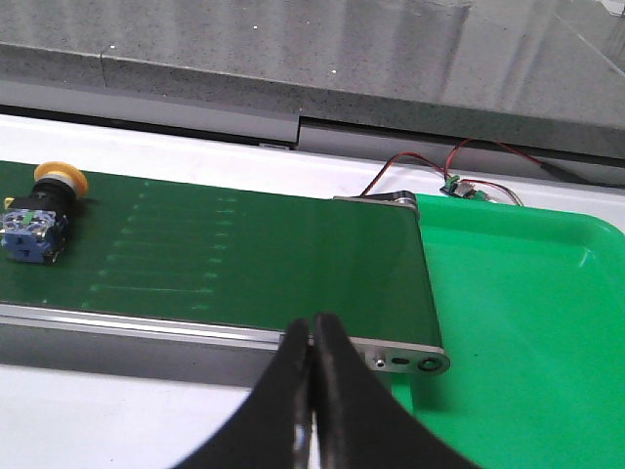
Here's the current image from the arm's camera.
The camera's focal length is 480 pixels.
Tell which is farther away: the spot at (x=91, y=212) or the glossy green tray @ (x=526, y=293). The glossy green tray @ (x=526, y=293).
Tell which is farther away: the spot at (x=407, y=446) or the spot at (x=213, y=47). The spot at (x=213, y=47).
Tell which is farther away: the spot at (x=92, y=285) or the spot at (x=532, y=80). The spot at (x=532, y=80).
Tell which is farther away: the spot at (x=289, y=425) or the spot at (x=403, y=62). The spot at (x=403, y=62).
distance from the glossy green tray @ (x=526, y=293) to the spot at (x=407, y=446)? 0.423 meters.
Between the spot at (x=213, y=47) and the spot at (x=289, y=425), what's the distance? 0.568 meters.
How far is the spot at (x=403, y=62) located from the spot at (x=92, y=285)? 0.457 meters.
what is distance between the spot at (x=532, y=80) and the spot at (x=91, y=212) 0.531 meters.
